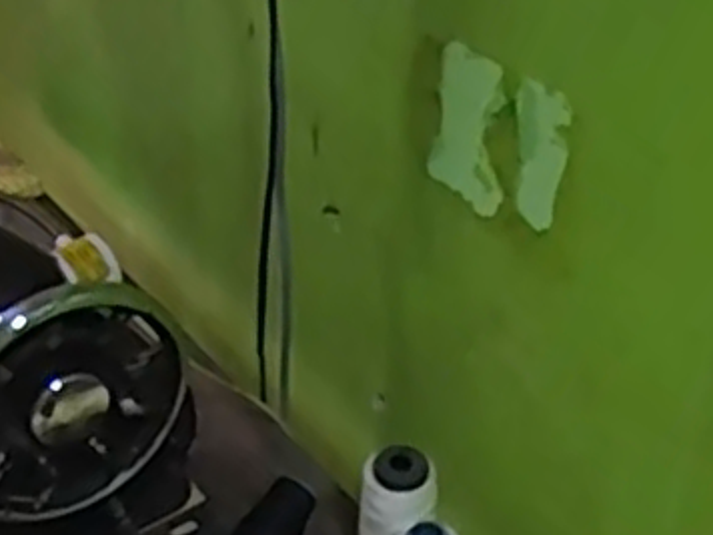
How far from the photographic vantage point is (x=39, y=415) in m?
0.609

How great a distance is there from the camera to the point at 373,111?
0.692 metres

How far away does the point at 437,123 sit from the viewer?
0.639m

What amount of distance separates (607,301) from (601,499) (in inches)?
4.89

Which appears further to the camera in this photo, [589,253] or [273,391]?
[273,391]

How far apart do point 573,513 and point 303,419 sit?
0.761 feet

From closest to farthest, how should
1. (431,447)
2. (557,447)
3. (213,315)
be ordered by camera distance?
(557,447), (431,447), (213,315)

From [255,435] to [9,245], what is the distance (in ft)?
0.819

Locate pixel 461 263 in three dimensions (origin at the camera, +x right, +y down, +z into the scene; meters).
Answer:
(0.057, -0.002, 0.667)

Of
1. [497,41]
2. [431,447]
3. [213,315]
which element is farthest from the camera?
[213,315]

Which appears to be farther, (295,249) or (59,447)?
(295,249)

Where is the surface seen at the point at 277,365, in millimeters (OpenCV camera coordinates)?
(-55, 68, 826)

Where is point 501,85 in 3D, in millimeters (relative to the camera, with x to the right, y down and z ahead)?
(69, -87, 584)

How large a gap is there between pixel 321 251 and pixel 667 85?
324 mm

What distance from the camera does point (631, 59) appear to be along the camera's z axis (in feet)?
1.682

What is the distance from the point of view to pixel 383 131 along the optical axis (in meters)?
0.693

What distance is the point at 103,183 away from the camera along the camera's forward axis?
1061mm

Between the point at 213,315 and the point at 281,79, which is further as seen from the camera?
the point at 213,315

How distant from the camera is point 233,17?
2.500ft

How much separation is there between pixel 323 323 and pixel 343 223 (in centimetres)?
7.9

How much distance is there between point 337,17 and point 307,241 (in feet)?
0.529

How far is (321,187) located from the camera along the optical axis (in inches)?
29.89

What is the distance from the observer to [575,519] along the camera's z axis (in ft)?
2.191
